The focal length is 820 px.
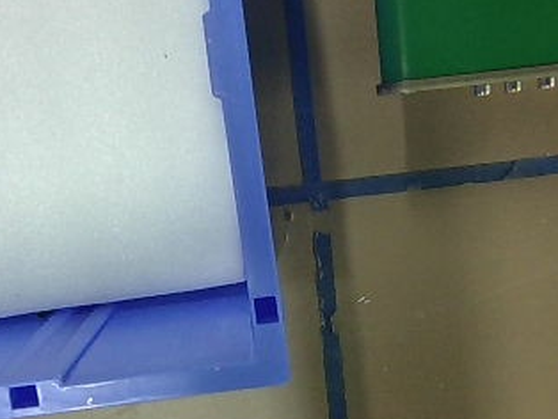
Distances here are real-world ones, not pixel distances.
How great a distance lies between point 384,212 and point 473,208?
4.7cm

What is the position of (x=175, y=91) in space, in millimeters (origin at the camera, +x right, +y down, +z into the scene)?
(-50, -57, 396)

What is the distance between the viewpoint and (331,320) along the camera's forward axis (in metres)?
0.45

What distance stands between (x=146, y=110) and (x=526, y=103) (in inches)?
7.73

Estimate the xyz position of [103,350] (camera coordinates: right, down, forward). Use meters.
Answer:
(-0.074, 0.060, 0.344)

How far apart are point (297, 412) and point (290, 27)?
207 mm

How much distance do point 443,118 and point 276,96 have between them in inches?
3.46

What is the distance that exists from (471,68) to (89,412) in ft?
0.89

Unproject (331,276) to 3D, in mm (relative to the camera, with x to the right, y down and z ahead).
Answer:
(28, 36, 443)

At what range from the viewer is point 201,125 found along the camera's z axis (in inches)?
15.68

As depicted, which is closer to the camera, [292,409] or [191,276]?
[191,276]

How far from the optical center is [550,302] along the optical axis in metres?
0.45

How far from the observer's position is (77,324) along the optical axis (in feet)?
1.26

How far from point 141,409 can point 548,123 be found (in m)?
0.27

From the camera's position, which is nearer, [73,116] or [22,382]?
[22,382]

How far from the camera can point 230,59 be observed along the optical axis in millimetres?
292

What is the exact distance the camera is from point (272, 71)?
43.1cm

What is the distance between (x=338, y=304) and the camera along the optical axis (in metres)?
0.45

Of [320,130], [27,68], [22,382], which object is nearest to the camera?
[22,382]

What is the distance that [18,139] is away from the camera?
0.40 m

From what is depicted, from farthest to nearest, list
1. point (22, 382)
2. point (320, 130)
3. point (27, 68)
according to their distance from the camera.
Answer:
point (320, 130) → point (27, 68) → point (22, 382)

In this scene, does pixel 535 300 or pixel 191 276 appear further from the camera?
pixel 535 300

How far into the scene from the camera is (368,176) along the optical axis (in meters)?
0.44
